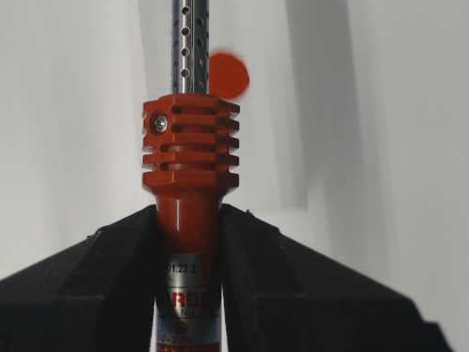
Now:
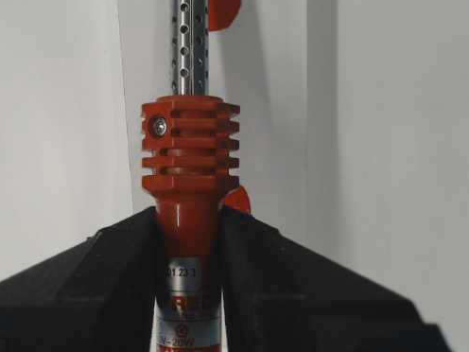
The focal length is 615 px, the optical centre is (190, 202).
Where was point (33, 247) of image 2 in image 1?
[62, 141]
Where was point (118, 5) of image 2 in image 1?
out of view
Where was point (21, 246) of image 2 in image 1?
[51, 140]
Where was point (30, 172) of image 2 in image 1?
[60, 72]
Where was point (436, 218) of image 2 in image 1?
[419, 102]
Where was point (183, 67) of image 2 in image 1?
moved
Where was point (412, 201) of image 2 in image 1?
[396, 87]
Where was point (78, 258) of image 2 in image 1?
on the gripper
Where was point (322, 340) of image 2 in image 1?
on the gripper
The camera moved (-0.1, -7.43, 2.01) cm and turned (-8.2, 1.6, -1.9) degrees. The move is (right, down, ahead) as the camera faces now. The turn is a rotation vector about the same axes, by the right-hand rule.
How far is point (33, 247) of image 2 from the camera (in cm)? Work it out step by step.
In image 1: (62, 141)
Lens distortion: small
With the camera's turn undone = (62, 141) rotated by (8.2, -1.6, 1.9) degrees = (44, 45)
Parallax in y = 45 - 247 = -202 px
Pixels from centre = 45 - 202 = -157 px
Depth = (focal length · move down - pixels from centre · move ahead) / parallax = (615 · (-7.43) - (-157) · 2.01) / (-202) = (-4569.45 - (-315.57)) / (-202) = -4253.88 / (-202) = 21.1 cm
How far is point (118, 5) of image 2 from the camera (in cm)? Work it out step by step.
In image 1: out of view, so can't triangulate
Depth by eye ≈ 18.0 cm
